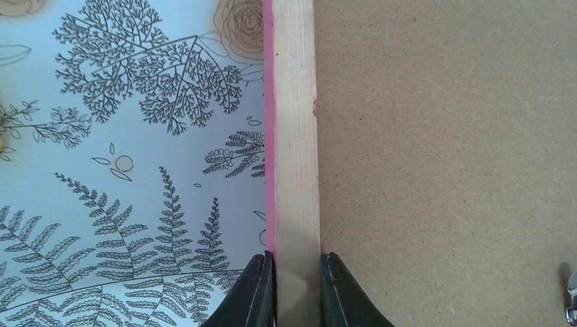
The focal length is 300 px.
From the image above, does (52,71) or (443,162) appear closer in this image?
(52,71)

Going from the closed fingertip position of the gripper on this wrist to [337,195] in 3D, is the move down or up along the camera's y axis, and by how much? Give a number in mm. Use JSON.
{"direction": "up", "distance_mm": 19}

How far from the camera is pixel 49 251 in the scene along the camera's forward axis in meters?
0.123

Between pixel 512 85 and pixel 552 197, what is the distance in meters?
0.067

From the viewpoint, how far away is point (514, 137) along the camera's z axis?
16.1cm

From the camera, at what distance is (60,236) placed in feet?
0.407

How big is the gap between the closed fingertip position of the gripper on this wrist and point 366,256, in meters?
0.056

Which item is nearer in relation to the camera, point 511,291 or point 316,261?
point 316,261

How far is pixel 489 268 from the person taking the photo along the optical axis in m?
0.152

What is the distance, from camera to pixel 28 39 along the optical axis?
0.127m

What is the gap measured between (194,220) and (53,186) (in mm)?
61

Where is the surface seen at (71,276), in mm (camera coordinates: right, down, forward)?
(-93, 48, 124)

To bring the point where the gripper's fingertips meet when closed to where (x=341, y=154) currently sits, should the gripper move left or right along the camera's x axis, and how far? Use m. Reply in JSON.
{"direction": "right", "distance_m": 0.023}

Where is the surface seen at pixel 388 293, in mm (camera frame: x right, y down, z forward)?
(47, 62, 139)

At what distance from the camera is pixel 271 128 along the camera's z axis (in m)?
0.095

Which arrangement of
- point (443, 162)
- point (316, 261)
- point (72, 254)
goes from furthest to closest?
point (443, 162)
point (72, 254)
point (316, 261)

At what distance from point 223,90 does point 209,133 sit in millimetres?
22

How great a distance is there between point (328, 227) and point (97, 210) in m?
0.103

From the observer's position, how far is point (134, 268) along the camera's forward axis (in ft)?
0.420

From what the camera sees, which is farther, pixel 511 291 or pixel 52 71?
pixel 511 291

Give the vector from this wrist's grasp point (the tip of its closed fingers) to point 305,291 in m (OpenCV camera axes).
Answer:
(0.002, -0.006, -0.030)

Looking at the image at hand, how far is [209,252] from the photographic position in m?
0.134

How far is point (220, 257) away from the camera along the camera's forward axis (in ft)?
0.441

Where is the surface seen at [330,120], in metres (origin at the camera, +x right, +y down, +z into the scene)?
(0.020, -0.020, 0.142)

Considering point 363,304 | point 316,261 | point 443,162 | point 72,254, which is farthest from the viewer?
point 443,162

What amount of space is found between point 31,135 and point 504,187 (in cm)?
23.0

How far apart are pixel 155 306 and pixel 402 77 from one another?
0.161 meters
